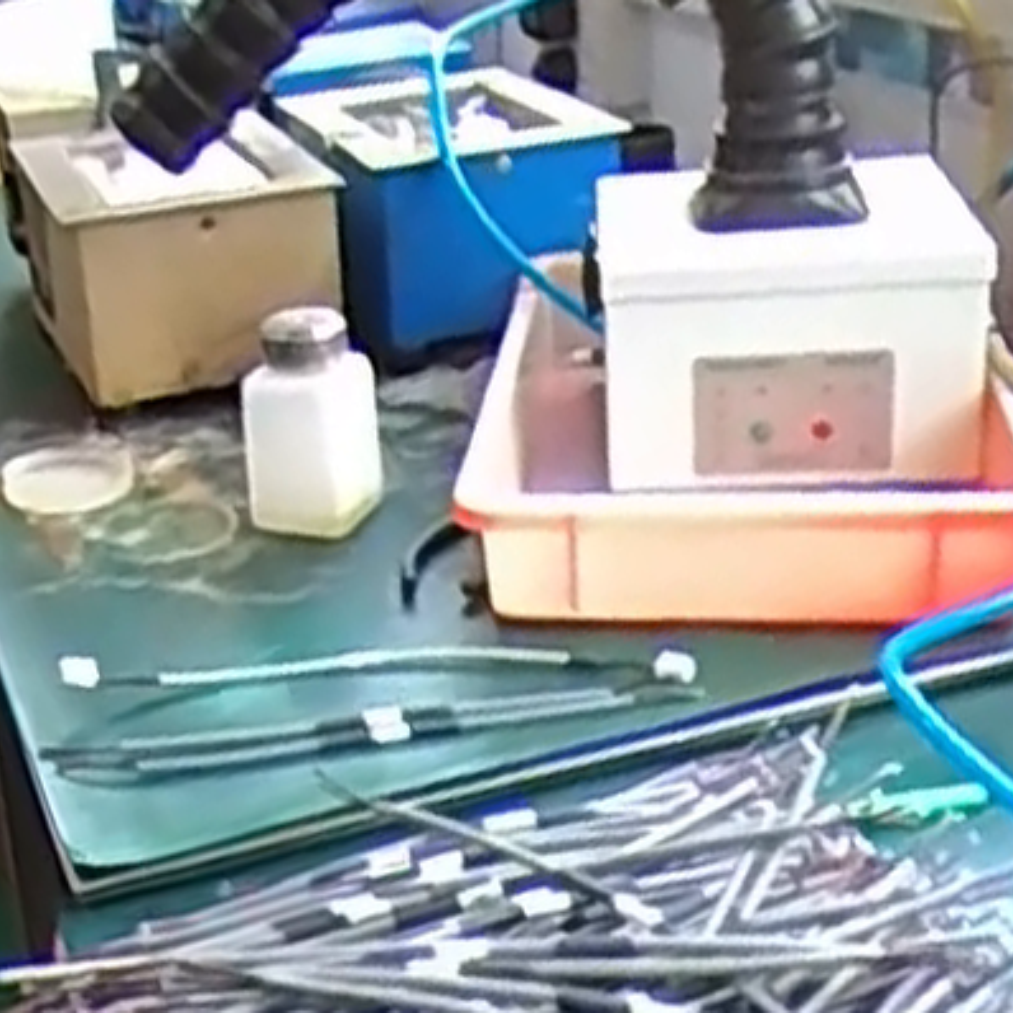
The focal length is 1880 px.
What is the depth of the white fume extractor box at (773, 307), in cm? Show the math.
Opposite edges: (601, 320), (993, 320)
True size ≈ 19.9 cm
Size in the image = 993 - 601 = 392 px
Distance = focal length * true size / size in the image = 1880 * 19.9 / 392 = 95.4 cm
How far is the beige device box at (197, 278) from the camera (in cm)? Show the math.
Opposite edges: (27, 259), (341, 261)
True size ≈ 19.7 cm
Size in the image = sqrt((341 - 27)^2 + (261 - 259)^2) = 314 px
Distance = focal length * true size / size in the image = 1880 * 19.7 / 314 = 117.9 cm
